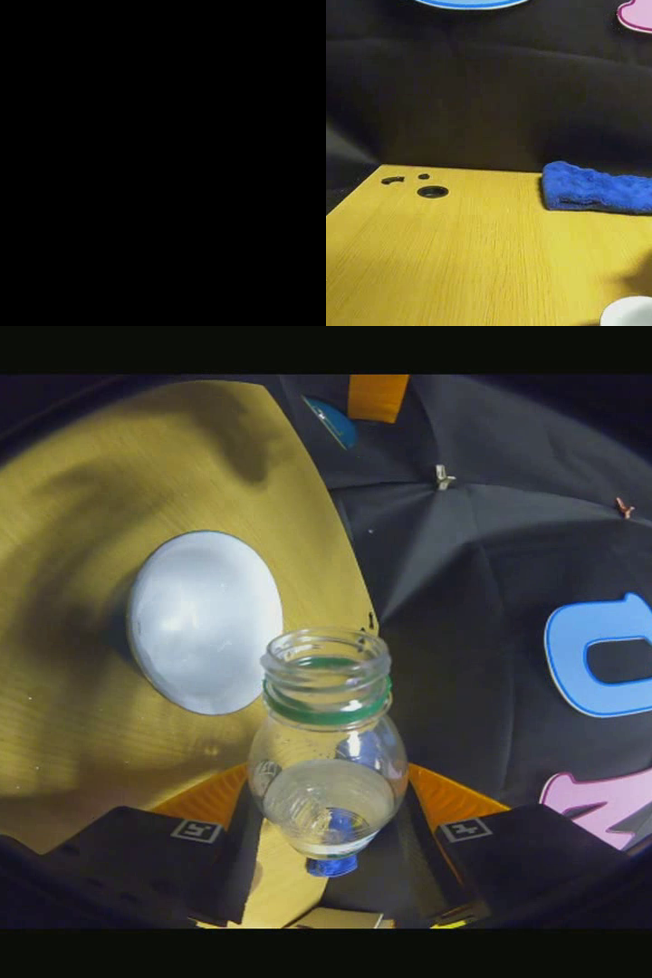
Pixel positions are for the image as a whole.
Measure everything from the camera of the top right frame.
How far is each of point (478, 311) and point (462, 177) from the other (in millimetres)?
393

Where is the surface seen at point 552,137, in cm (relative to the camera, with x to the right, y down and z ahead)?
(12.0, -5.4, 63.7)

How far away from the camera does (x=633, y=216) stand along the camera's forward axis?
1.718ft

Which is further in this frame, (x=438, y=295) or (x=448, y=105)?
(x=448, y=105)

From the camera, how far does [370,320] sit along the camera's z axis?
266 millimetres

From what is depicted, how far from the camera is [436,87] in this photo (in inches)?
23.24

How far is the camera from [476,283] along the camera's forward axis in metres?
0.342

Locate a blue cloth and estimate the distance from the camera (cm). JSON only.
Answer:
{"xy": [629, 191], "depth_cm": 58.1}

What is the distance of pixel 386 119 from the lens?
623mm

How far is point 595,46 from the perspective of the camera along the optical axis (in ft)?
1.789

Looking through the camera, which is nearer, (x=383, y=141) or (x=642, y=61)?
(x=642, y=61)

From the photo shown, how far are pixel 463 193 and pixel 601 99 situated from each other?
31.6 cm

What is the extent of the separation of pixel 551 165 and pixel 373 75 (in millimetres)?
389

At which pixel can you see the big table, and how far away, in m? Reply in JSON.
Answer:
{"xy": [448, 259], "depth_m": 0.386}

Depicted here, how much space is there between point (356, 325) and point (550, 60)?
0.525m

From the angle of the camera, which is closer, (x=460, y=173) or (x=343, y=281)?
(x=343, y=281)

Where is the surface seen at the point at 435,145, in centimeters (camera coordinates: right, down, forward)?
(-10.3, -3.9, 65.4)

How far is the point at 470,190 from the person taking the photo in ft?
1.987

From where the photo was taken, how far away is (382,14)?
0.516 m
